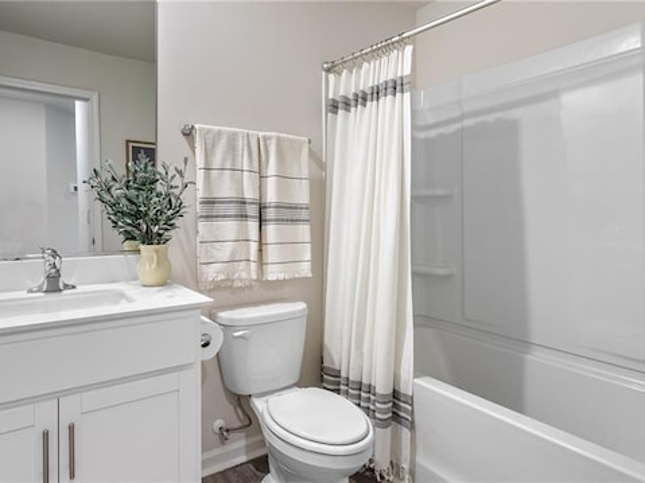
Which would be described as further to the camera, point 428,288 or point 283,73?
point 428,288

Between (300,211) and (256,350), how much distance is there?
0.72 metres

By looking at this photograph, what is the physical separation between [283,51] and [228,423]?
1.87m

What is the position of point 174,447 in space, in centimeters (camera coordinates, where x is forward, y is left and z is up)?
(127, 48, -67)

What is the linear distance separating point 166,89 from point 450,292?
1859 mm

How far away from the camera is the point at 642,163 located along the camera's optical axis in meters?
1.74

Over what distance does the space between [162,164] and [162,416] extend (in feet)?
3.31

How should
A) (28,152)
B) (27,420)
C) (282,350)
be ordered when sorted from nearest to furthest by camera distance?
(27,420) → (28,152) → (282,350)

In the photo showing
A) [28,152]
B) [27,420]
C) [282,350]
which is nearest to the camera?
[27,420]

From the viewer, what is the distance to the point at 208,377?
185cm

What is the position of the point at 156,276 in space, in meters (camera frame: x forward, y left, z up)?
(1.54, 0.65, -0.14)

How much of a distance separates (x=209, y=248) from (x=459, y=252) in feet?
4.67

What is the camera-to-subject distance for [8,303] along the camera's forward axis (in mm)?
1269

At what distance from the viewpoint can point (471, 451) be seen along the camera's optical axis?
154 centimetres

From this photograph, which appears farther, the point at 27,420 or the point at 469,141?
the point at 469,141

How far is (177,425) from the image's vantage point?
127 centimetres

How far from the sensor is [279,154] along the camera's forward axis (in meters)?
1.98

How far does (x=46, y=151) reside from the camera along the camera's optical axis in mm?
1482

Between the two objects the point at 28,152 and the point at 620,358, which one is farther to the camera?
the point at 620,358

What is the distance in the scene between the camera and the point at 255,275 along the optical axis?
6.21 ft

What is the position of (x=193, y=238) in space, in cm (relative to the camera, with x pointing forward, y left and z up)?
(179, 59, 1)

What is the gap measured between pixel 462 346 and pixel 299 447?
4.25 feet

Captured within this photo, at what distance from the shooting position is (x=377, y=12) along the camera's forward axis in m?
2.44
